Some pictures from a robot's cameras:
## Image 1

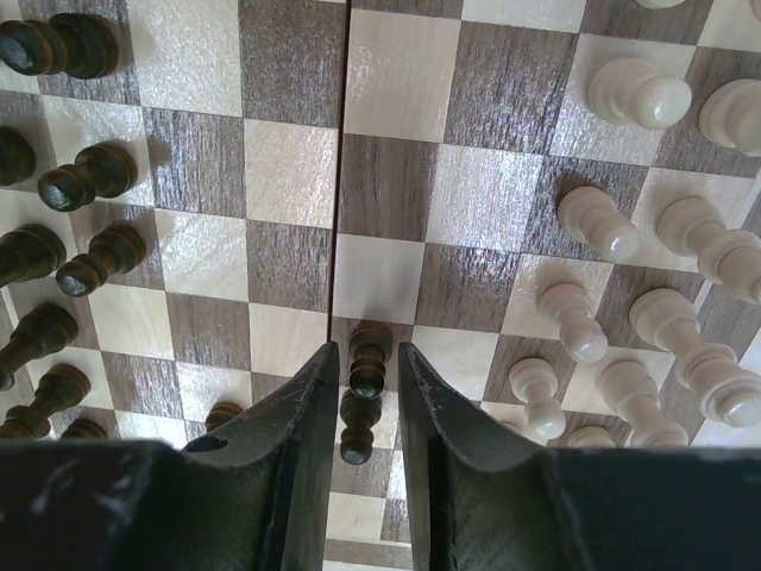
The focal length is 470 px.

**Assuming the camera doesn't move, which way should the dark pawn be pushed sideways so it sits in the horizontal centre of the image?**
right

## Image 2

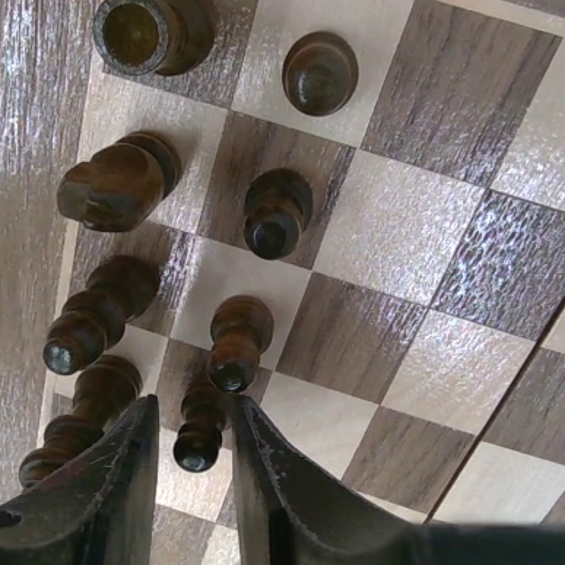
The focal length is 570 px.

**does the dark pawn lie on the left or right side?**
left

